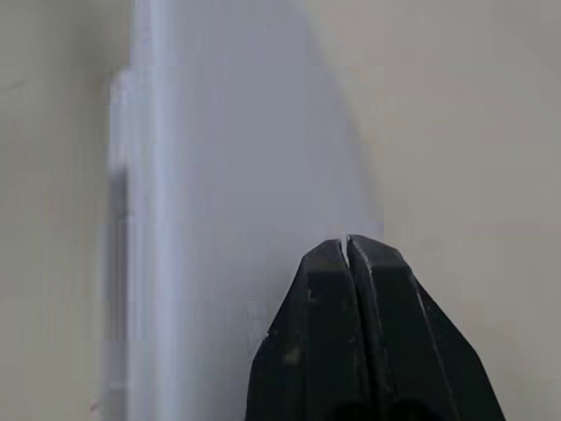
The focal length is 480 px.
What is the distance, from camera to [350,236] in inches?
3.56

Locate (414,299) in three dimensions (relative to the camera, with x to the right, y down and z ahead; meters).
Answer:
(0.019, 0.013, 0.069)

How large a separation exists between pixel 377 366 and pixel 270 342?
1.4 centimetres

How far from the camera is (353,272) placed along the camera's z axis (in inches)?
3.11

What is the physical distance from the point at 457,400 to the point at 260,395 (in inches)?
0.96

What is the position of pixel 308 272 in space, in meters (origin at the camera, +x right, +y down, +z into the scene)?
(0.004, 0.010, 0.076)

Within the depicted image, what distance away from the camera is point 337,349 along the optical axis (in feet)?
0.206

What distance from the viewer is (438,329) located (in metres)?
0.067

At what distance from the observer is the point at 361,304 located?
72mm

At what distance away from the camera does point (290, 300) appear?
7.3cm

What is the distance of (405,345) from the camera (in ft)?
0.208

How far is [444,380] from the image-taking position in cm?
6.0

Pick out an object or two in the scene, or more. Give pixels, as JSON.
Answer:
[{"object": "lid", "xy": [232, 216]}]
